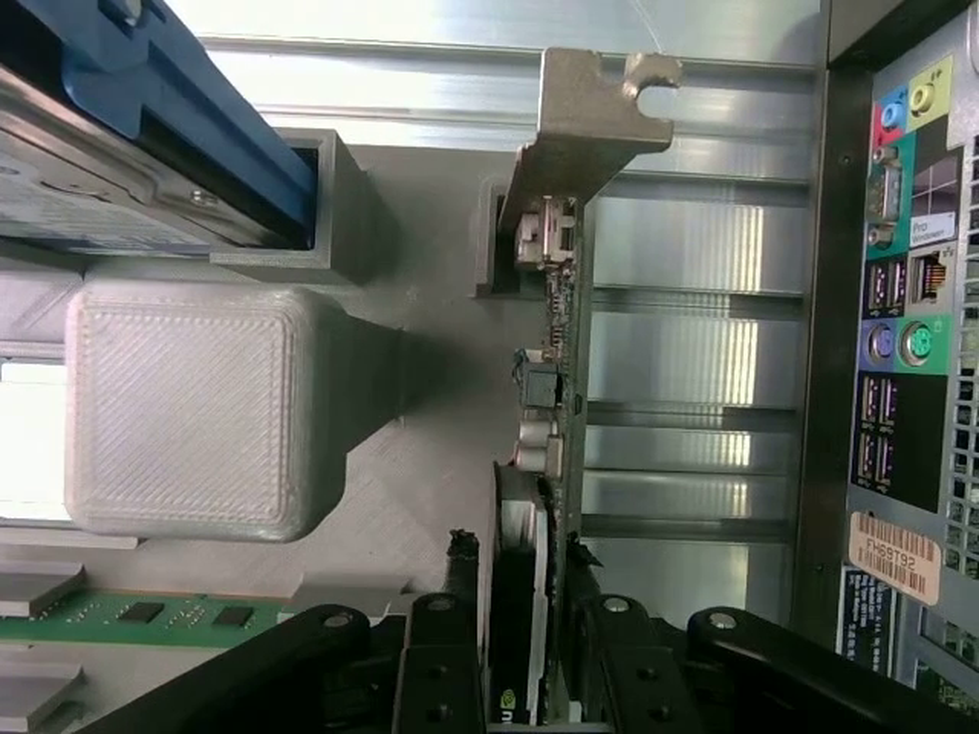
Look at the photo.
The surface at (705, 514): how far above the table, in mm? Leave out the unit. 0
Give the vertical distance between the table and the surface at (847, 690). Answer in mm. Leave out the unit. 128
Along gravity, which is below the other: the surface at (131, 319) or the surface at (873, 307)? surface at (873, 307)
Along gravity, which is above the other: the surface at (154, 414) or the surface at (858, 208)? surface at (154, 414)
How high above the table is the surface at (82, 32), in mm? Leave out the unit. 131
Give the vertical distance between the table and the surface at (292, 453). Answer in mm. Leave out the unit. 141
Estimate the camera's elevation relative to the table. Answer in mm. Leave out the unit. 206
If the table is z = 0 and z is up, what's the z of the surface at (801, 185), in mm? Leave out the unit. 0
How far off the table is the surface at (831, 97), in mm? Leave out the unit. 17
